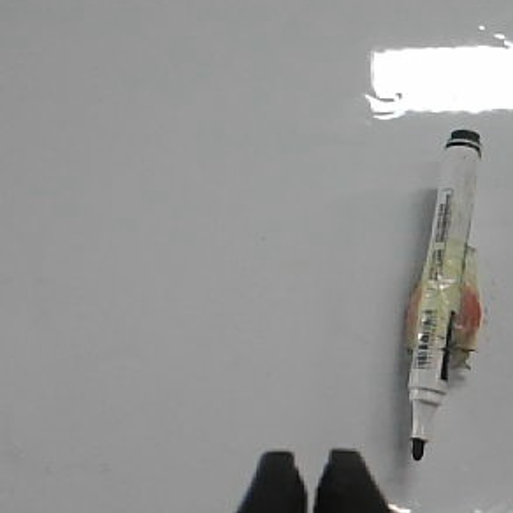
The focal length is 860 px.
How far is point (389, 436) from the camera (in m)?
0.343
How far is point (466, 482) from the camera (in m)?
0.338
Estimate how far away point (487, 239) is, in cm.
37.5
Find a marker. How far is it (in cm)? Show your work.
Pixel: (440, 292)
Edges: (421, 458), (459, 130)
Apparent size = √((459 - 421)² + (458 - 130)²) = 330 px
True size ≈ 13.5 cm
Distance from the camera = focal length × true size / apparent size = 860 × 13.5 / 330 = 35.2 cm
